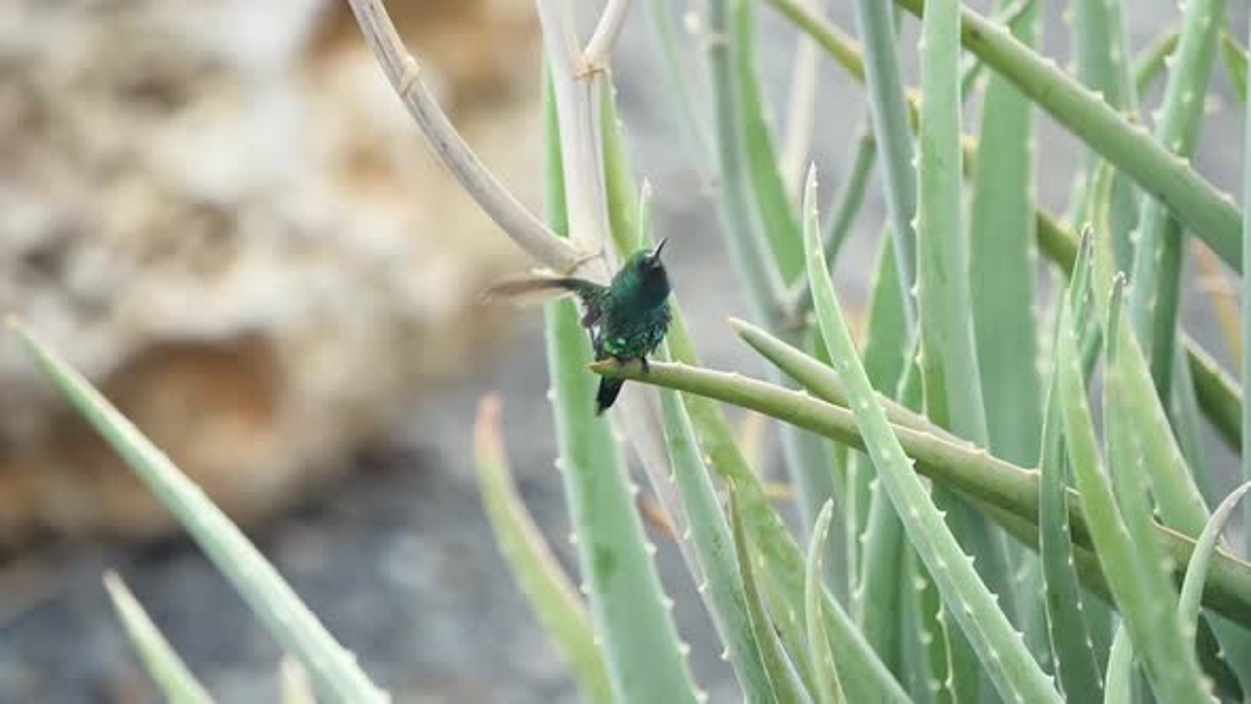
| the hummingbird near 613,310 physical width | 2.5 inches |
